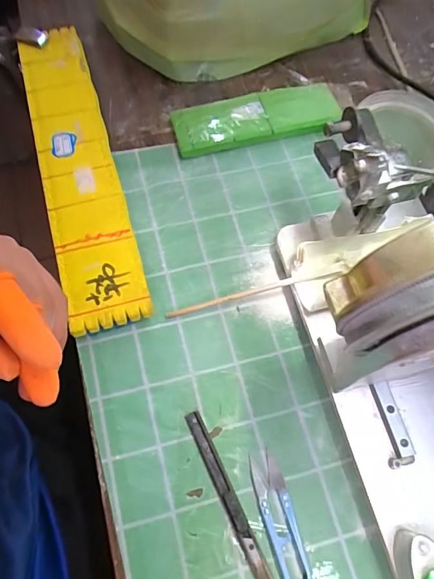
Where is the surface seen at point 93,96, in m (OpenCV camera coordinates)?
(-0.126, -0.197, 0.427)

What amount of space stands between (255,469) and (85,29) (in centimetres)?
50.7

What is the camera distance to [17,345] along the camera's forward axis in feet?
0.641

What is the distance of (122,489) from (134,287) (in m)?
0.157

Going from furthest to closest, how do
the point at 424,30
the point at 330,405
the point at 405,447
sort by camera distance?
1. the point at 424,30
2. the point at 330,405
3. the point at 405,447

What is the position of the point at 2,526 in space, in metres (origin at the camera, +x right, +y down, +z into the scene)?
(-0.170, 0.187, 0.332)

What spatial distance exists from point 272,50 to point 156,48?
0.128 m

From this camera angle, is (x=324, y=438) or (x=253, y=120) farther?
(x=253, y=120)

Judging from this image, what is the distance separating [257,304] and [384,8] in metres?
0.444

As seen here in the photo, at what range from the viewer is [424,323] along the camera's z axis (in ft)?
0.630

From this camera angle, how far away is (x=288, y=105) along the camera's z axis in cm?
45.9

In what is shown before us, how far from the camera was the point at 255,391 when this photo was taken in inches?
13.65

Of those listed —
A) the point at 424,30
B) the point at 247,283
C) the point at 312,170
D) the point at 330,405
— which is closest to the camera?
the point at 330,405

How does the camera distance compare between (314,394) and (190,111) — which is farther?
(190,111)

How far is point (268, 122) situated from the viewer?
44.3cm

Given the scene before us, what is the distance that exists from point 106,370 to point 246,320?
12.6 cm

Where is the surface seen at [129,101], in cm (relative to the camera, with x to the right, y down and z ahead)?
(-9.6, -20.5, 45.8)

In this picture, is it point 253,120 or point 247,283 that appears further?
point 253,120

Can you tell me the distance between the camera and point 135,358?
0.353m

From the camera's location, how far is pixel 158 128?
1.461ft

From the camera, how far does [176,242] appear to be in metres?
0.397

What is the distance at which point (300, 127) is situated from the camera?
45.8cm

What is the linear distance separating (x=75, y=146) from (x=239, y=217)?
6.75 inches
